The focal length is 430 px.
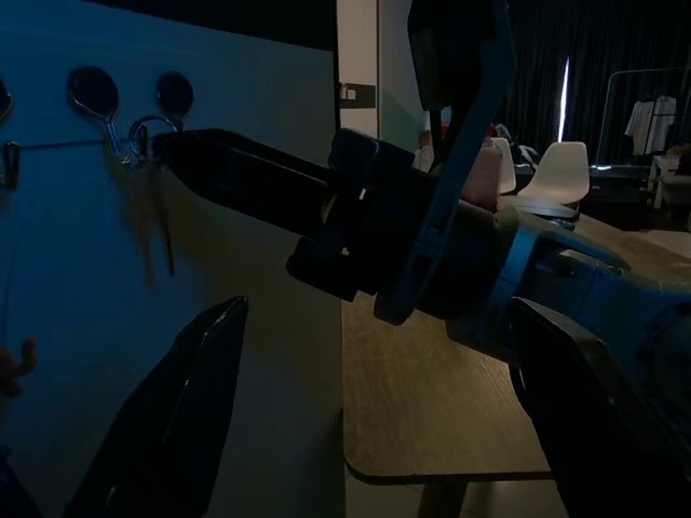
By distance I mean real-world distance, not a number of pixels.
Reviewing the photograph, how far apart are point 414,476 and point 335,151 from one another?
0.907 ft

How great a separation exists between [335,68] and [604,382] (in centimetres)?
32.0

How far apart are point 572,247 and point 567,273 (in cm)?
1.3

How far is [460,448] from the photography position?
354 mm

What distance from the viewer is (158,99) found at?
19.5 cm

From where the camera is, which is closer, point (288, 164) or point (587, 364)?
point (587, 364)

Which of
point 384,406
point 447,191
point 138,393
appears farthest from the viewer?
point 384,406

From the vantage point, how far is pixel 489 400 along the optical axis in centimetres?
41.2

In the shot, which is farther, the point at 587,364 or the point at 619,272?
the point at 619,272

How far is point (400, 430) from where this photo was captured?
1.226 feet

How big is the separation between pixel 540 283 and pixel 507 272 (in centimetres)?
1.3

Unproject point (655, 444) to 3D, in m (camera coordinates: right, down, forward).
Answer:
(0.047, 0.028, 0.065)

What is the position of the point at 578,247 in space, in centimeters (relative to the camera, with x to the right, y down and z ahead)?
(8.6, -0.5, 15.8)

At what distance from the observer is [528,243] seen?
152 millimetres

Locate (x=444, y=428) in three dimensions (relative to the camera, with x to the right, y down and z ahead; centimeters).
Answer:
(8.6, 14.7, 37.6)

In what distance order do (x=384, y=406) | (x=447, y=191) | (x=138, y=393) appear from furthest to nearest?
(x=384, y=406)
(x=447, y=191)
(x=138, y=393)

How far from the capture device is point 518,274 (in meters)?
0.15

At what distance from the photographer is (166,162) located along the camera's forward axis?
0.575 feet

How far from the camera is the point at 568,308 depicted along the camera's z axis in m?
0.15

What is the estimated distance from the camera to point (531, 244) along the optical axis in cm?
15.2

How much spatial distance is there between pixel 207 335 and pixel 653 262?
920mm

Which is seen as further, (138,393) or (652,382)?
(652,382)

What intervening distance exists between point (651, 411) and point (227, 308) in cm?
8.3
